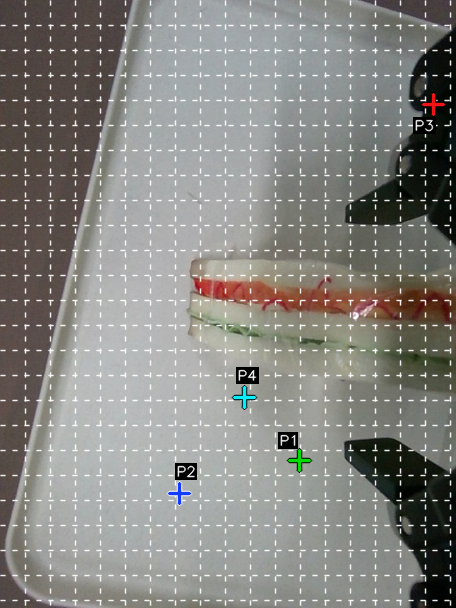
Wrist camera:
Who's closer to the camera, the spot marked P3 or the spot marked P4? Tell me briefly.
I'd say the spot marked P3.
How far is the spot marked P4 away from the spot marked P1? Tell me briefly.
I get 5.2 centimetres.
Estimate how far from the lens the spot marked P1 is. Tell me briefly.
22.7 centimetres or so.
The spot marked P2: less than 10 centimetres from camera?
Nope.
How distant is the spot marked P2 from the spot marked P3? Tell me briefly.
Looks like 22.6 centimetres.
